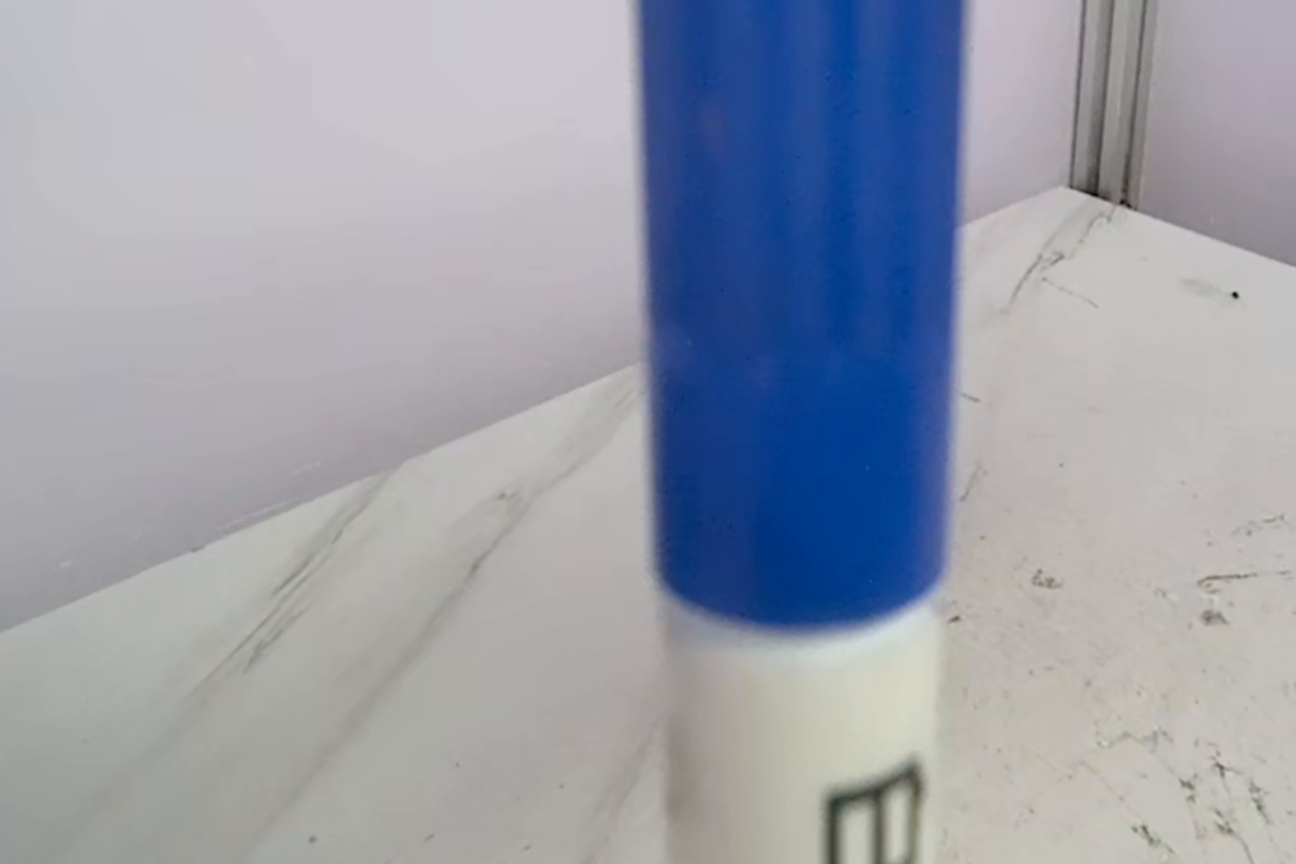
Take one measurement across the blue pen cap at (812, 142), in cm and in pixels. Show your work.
Physical size ≈ 1.2 cm
Edge pixels: (643, 142), (959, 142)
Size in the image = 959 − 643 = 316 px
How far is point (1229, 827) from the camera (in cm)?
34.0
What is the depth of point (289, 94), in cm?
44.6
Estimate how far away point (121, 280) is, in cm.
43.0
